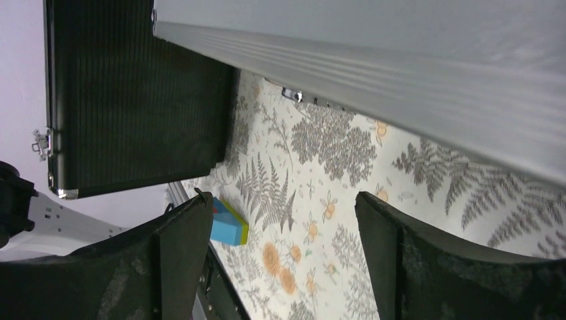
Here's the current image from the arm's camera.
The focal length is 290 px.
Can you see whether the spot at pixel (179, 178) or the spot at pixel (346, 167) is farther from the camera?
The spot at pixel (179, 178).
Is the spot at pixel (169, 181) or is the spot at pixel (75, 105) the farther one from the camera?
The spot at pixel (169, 181).
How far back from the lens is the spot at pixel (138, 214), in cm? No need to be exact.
Approx. 85 cm.
